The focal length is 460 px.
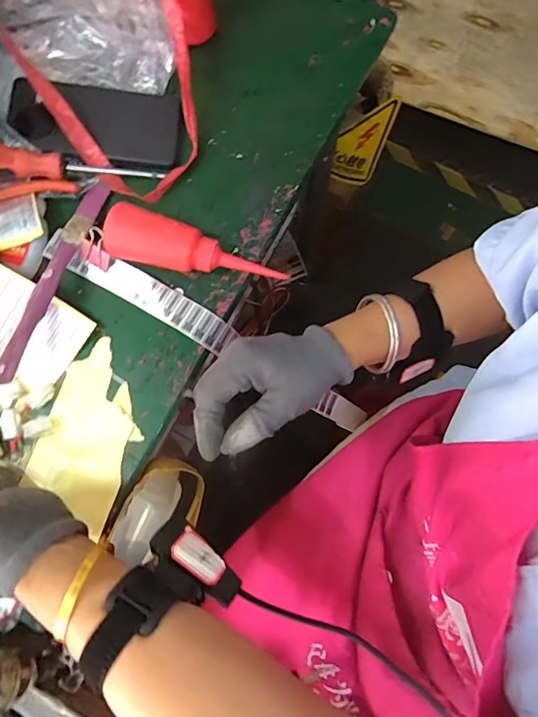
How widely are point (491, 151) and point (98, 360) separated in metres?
1.283

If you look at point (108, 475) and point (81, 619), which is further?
point (108, 475)

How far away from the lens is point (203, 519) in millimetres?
614

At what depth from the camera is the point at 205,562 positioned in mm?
324

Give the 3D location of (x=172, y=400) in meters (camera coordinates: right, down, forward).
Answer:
(-0.088, 0.038, 0.420)

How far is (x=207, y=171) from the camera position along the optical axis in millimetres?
460

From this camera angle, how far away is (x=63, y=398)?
1.376 ft

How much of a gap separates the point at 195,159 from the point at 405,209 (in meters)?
0.967

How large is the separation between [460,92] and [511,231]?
114.3cm

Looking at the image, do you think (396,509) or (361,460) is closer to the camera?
(396,509)

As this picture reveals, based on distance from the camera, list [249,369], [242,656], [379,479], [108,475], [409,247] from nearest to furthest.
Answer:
[242,656]
[249,369]
[108,475]
[379,479]
[409,247]

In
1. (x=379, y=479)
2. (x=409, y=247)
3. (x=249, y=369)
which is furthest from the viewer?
(x=409, y=247)

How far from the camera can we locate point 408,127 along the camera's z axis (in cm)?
128.3

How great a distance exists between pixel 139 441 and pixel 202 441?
4.16 inches

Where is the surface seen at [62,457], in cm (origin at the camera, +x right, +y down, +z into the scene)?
(-18.4, 8.8, 41.3)

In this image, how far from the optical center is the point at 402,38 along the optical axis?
1.269 m

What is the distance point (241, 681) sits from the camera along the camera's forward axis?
0.843ft

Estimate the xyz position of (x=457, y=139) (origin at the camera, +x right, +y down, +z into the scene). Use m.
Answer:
(0.521, -0.607, 1.273)

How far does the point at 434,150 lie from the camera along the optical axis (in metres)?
1.319

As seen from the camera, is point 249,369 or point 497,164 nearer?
point 249,369

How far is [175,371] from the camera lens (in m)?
0.425

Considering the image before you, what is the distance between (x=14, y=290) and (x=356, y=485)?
386 mm

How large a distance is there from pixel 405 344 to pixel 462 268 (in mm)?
81
